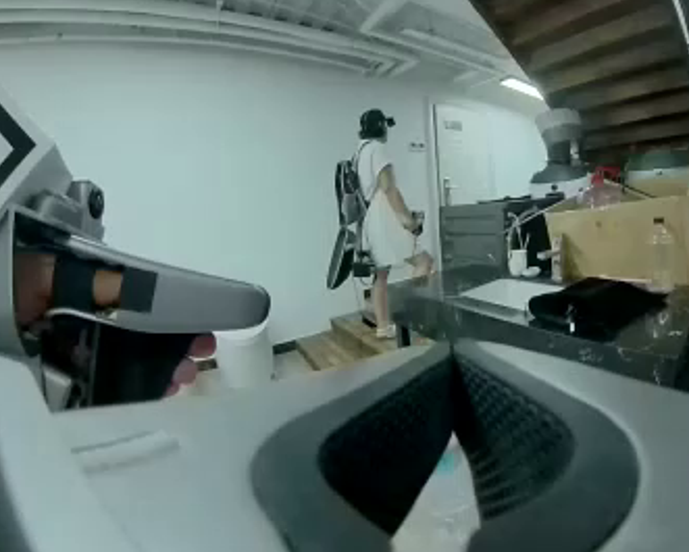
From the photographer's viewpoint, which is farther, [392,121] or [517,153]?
[517,153]

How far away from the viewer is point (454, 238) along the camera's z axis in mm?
1728

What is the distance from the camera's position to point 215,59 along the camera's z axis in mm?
2218

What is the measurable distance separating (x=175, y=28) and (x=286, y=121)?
1.123 metres

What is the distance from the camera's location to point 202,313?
15.7 centimetres

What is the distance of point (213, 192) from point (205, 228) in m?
0.270

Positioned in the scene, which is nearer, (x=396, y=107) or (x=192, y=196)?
(x=192, y=196)

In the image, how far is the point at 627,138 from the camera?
1.855 meters

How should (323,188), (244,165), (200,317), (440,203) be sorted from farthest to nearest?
(440,203) > (323,188) > (244,165) > (200,317)

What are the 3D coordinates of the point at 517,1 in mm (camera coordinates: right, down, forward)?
(1051, -1822, 1348)

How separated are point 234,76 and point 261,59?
0.917 ft

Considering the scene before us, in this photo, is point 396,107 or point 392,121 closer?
point 392,121

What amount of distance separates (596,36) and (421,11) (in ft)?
4.754

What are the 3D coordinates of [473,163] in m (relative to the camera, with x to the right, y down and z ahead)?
(1.513, -1.324, 3.384)

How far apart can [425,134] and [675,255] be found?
2927 millimetres

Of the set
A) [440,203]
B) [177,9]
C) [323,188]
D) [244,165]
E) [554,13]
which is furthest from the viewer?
[440,203]

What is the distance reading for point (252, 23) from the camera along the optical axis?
1.890m

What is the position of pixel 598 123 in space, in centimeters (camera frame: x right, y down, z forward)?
(218.4, -125.8, 191.5)

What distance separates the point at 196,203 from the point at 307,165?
3.046 ft

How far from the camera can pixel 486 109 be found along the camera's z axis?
3355 mm

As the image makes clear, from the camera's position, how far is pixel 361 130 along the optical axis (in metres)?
2.096

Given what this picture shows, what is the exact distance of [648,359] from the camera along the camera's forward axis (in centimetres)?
42.3

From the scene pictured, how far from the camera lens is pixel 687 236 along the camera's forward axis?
0.556 m
